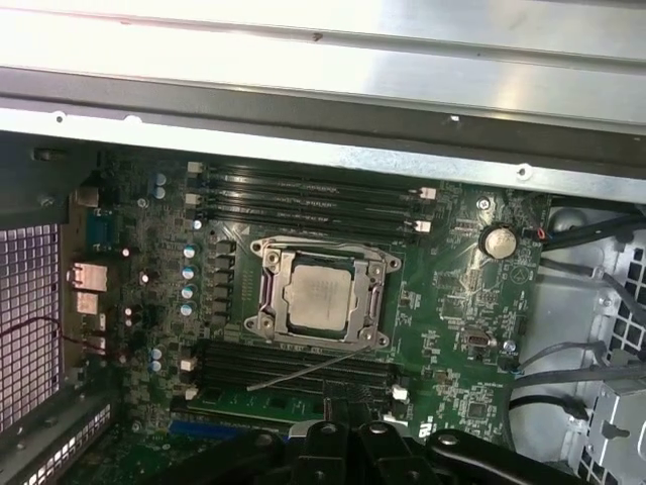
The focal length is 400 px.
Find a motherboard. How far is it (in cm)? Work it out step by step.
Position in the image: (260, 270)
Opposite edges: (84, 315), (520, 345)
Size in pixels = √((520 - 84)² + (345 - 315)²) = 437 px
Real size ≈ 30.8 cm
Distance from the camera = focal length × real size / size in pixels = 400 × 30.8 / 437 = 28.2 cm
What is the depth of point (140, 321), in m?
0.293
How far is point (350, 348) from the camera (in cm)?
28.5
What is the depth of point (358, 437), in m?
0.112
